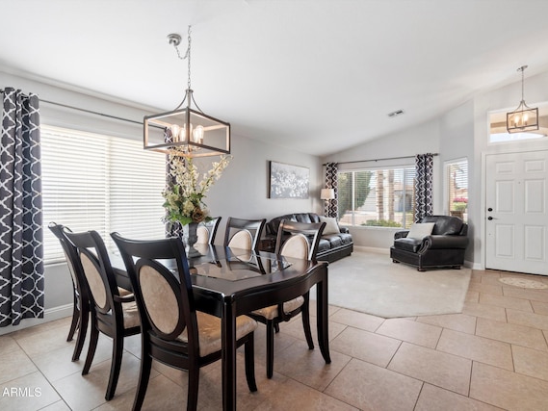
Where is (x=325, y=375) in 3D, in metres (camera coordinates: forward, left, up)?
(2.00, -0.35, -1.17)

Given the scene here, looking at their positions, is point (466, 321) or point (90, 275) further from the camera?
point (466, 321)

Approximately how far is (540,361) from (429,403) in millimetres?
1145

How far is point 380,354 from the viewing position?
2.26 metres

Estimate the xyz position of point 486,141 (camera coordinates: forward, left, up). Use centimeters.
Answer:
(489, -365, 111)

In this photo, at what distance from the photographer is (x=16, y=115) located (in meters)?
2.68

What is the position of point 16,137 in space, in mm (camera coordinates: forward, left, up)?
(2676, 2314, 618)

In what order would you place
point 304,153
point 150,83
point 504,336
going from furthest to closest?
1. point 304,153
2. point 150,83
3. point 504,336

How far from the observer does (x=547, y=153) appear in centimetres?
438

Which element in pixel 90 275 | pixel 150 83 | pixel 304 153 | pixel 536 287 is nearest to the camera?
pixel 90 275

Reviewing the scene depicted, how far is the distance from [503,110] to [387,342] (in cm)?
460

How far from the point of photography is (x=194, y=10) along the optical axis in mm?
2150

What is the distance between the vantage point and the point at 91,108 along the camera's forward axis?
3.25 metres

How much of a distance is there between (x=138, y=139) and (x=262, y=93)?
167 centimetres

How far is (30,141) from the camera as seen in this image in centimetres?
276

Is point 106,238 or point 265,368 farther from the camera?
point 106,238

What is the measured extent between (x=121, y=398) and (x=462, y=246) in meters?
5.18

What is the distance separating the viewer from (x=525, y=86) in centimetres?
458

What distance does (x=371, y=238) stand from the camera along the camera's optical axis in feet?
22.6

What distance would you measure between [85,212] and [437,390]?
3.62m

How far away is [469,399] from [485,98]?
5.04m

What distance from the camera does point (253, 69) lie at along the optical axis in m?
3.14
